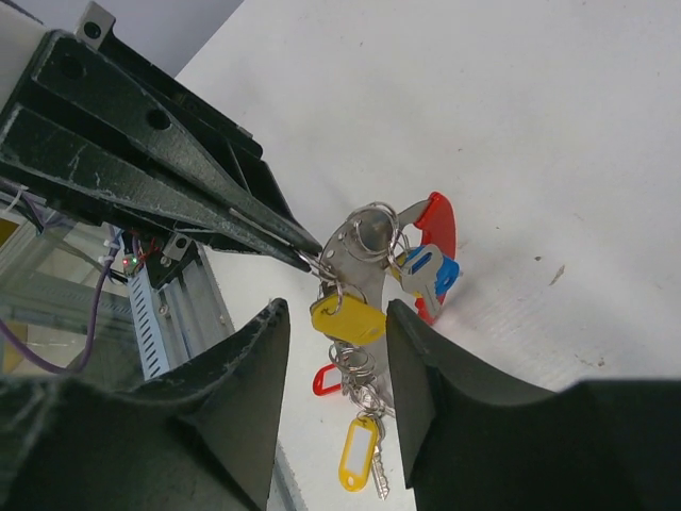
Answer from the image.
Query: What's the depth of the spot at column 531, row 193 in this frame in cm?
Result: Roughly 29 cm.
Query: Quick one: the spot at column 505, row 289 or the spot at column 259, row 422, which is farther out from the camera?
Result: The spot at column 505, row 289.
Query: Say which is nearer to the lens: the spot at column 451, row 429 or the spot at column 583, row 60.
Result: The spot at column 451, row 429.
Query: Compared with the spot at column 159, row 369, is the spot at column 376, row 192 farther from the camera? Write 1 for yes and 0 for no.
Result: 0
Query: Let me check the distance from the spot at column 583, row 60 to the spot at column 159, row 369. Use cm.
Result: Roughly 47 cm.
